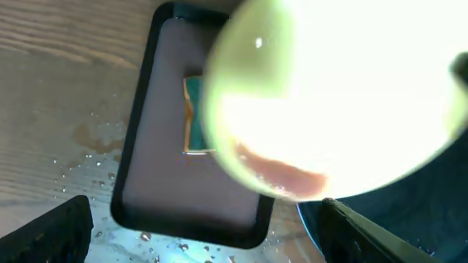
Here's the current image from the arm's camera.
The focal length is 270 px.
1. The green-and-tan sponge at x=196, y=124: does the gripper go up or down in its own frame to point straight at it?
Down
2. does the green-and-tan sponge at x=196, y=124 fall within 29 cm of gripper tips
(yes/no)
Yes
